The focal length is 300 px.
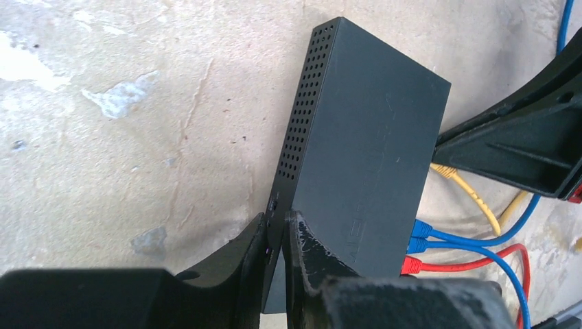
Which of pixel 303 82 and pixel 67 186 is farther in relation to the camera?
pixel 303 82

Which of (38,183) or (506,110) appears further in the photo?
(506,110)

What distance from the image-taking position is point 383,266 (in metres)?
0.188

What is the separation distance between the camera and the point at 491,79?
262 mm

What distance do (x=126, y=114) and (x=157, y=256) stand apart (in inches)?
2.73

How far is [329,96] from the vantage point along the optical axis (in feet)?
0.492

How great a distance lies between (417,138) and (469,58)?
114 millimetres

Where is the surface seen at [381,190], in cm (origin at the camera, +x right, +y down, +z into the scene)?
(5.2, 1.4, 17.8)

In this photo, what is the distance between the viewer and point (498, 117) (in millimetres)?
202

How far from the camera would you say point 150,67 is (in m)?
0.131

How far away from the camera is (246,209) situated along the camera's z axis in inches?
6.47

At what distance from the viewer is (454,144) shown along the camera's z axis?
20.3 centimetres

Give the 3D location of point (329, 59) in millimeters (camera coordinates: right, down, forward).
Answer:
(17, -54, 147)

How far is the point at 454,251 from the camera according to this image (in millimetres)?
275

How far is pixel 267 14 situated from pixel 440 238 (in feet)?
0.688

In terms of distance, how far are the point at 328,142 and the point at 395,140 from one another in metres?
0.049

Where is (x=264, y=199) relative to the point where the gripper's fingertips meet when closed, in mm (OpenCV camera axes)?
(-10, -6, 21)

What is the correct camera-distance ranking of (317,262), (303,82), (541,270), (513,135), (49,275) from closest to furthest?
(49,275)
(317,262)
(303,82)
(513,135)
(541,270)

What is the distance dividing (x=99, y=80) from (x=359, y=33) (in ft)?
0.408

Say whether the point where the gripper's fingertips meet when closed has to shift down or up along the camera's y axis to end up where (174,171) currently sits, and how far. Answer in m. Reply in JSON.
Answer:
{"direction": "up", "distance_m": 0.022}

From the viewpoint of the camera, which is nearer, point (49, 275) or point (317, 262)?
point (49, 275)

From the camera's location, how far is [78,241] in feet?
0.419

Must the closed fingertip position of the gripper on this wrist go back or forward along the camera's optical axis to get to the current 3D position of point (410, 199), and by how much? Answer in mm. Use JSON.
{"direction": "forward", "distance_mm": 42}

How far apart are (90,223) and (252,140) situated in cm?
8.4

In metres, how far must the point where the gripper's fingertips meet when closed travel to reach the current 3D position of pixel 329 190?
0.030

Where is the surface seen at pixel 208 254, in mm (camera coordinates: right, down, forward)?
(-47, 47, 158)

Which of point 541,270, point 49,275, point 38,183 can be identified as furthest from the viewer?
point 541,270
